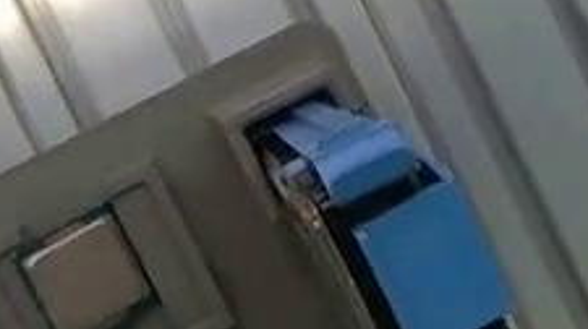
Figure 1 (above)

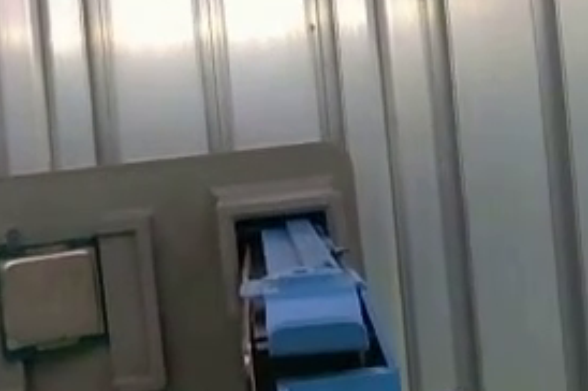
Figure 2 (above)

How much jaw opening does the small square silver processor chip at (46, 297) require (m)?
Roughly 0.032 m

